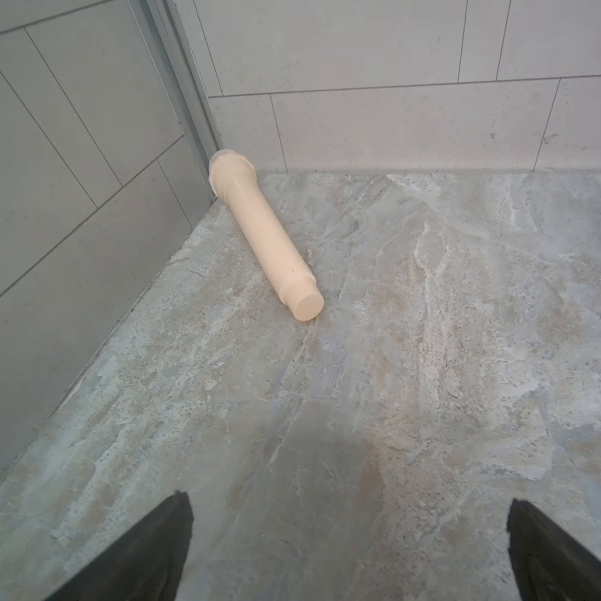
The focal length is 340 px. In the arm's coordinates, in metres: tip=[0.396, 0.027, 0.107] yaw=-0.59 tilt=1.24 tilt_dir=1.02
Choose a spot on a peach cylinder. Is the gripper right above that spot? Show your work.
Peach cylinder: pixel (267, 234)
Spot straight below the gripper: (364, 577)
Offset right in the picture ≈ -0.072 m
Offset up in the picture ≈ 0.221 m
Picture right, in the arm's axes = (cos(yaw), sin(yaw)) = (cos(-0.59), sin(-0.59)) = (0.831, -0.556)
Picture up, in the arm's axes = (-sin(yaw), cos(yaw)) = (0.556, 0.831)
Move = offset right · picture right + offset up · picture up = -0.072 · (0.831, -0.556) + 0.221 · (0.556, 0.831) = (0.063, 0.224) m
Target = tip + move = (0.396, 0.027) + (0.063, 0.224) = (0.459, 0.251) m
Distance to move = √(0.063² + 0.224²) = 0.233 m
Lined up (within 0.02 m)? 0.233 ≥ 0.02, so no
